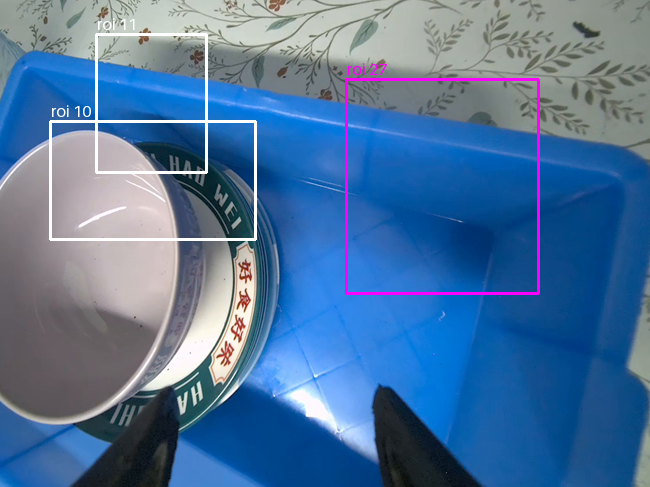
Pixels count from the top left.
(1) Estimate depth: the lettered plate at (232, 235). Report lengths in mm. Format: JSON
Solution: {"result_mm": 199}
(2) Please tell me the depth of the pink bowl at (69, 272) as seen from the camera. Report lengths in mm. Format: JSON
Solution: {"result_mm": 189}
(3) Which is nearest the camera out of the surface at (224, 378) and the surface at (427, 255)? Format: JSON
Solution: {"result": "surface at (224, 378)"}
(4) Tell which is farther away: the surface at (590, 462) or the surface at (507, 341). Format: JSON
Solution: {"result": "surface at (507, 341)"}
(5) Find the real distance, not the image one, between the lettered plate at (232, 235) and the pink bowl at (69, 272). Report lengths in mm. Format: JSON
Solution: {"result_mm": 125}
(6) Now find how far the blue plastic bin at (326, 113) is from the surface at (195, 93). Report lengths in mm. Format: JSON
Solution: {"result_mm": 76}
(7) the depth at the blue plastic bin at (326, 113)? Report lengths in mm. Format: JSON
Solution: {"result_mm": 147}
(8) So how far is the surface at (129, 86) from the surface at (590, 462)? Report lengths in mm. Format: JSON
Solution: {"result_mm": 270}
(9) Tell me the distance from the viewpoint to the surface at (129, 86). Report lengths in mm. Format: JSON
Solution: {"result_mm": 163}
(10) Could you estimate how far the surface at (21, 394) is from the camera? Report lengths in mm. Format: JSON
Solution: {"result_mm": 141}
